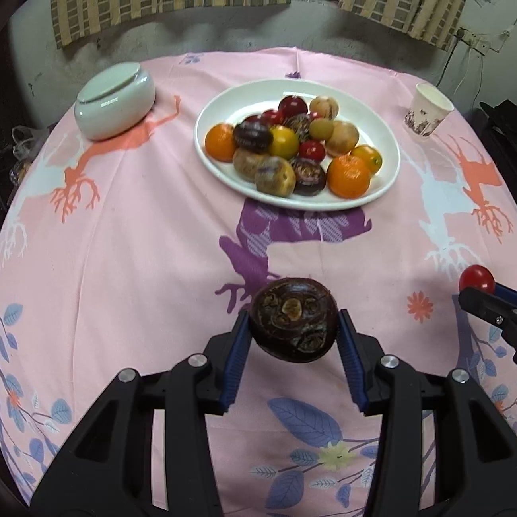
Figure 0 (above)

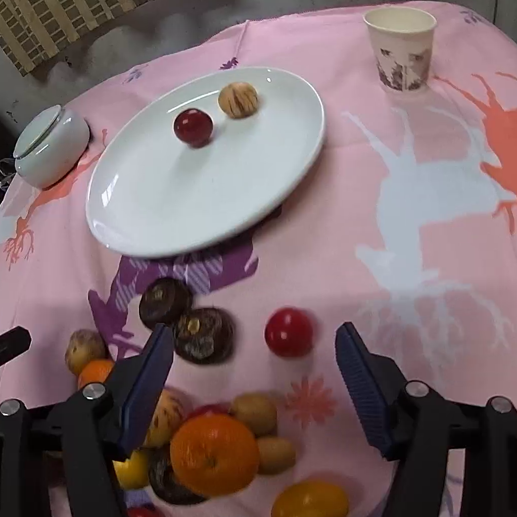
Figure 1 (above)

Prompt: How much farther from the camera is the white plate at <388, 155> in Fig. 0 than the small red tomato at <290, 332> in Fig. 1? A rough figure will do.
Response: 106 mm

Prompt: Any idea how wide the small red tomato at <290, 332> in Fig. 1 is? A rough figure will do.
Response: 31 mm

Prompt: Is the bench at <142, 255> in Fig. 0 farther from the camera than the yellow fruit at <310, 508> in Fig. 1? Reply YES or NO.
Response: YES

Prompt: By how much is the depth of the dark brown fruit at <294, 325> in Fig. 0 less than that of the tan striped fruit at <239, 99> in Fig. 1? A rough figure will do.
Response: 187 mm

